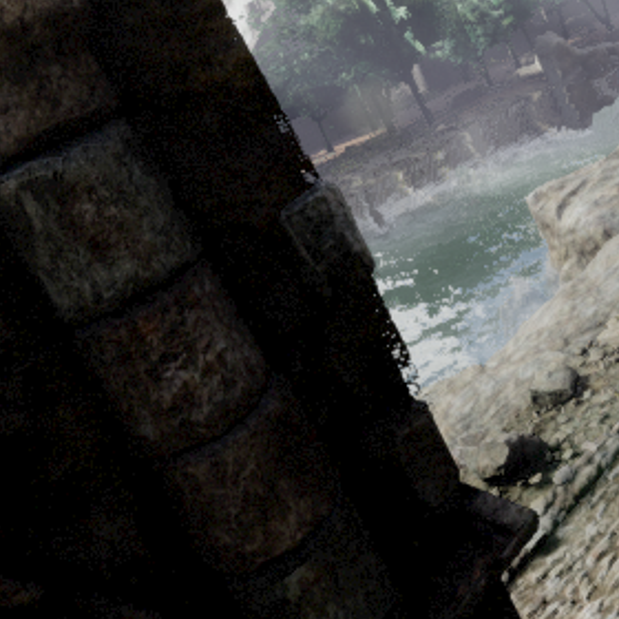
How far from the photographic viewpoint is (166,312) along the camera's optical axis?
290 centimetres

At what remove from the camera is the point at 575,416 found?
9.54 m

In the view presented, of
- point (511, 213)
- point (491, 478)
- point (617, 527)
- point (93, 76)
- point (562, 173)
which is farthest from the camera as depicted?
point (562, 173)

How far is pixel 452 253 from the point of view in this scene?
26.6 meters

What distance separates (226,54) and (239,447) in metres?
1.71

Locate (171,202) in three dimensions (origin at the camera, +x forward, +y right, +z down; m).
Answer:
(3.00, -0.55, -0.46)

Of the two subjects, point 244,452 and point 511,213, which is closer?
point 244,452

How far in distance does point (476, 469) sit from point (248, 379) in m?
6.84

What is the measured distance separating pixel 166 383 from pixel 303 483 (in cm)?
75

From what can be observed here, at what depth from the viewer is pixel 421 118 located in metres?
46.9

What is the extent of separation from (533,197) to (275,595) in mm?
16483

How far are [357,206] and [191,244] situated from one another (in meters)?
32.8

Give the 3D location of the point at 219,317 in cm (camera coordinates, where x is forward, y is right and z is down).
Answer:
(304, -35, 1)

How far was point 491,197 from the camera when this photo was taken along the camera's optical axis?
3067 centimetres

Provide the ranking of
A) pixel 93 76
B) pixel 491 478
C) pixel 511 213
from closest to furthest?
pixel 93 76 → pixel 491 478 → pixel 511 213

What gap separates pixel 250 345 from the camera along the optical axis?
10.4ft

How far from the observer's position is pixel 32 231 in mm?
2756

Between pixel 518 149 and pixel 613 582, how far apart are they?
32.6 metres

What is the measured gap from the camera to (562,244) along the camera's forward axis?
17189 mm

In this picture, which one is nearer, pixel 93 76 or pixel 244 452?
pixel 93 76

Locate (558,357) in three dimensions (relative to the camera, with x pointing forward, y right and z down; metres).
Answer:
(11.53, 4.15, 0.78)

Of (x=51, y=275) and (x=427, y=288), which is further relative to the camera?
(x=427, y=288)

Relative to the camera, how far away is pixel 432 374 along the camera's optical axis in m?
19.0
